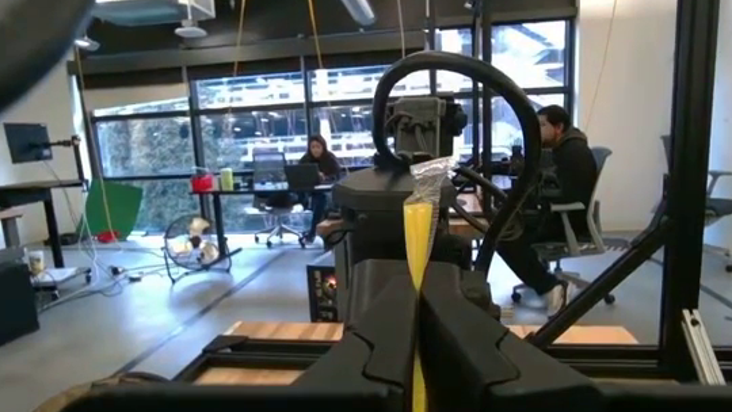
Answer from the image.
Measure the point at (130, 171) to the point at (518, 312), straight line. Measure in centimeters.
approx. 437 centimeters
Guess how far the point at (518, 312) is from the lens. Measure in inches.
approx. 111 inches
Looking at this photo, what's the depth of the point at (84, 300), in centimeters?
approx. 356 centimeters
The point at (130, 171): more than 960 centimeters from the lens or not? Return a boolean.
false
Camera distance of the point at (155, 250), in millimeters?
approx. 4653 millimeters
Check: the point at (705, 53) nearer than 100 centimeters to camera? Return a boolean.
true
